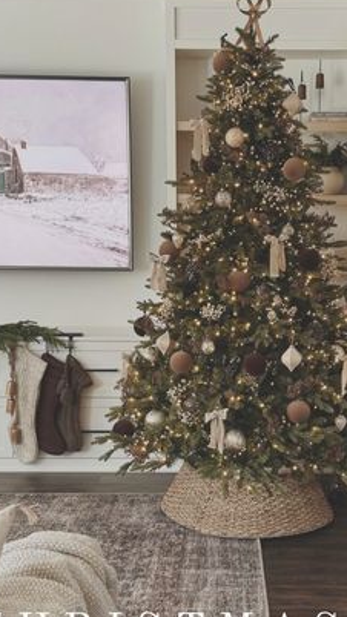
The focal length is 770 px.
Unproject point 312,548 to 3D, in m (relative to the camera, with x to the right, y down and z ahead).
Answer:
(0.57, 0.98, 3.20)

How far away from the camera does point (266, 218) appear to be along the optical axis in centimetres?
319

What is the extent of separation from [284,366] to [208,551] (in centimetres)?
81

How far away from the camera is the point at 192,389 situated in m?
3.24

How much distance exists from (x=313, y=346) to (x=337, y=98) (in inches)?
67.2

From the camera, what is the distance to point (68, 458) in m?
4.17

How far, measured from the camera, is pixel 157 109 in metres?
4.23

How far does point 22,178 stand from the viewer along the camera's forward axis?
163 inches

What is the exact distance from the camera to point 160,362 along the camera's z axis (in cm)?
337

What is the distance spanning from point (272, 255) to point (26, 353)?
1603mm

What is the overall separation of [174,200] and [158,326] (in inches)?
35.4

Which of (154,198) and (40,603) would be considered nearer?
(40,603)

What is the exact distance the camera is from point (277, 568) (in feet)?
9.90

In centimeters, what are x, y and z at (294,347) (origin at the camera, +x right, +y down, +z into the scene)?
(49, 16, 316)

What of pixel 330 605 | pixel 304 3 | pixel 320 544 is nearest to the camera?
pixel 330 605

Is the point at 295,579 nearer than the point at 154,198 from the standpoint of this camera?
Yes

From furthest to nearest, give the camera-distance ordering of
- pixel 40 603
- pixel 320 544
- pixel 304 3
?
pixel 304 3 → pixel 320 544 → pixel 40 603

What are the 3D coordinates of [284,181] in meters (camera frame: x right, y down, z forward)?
(0.47, -0.53, 3.22)

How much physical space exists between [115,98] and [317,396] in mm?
1961

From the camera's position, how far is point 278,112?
3.22 metres

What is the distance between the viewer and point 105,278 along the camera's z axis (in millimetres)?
4330

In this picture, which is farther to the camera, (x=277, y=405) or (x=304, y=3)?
(x=304, y=3)

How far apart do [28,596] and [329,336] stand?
208 centimetres
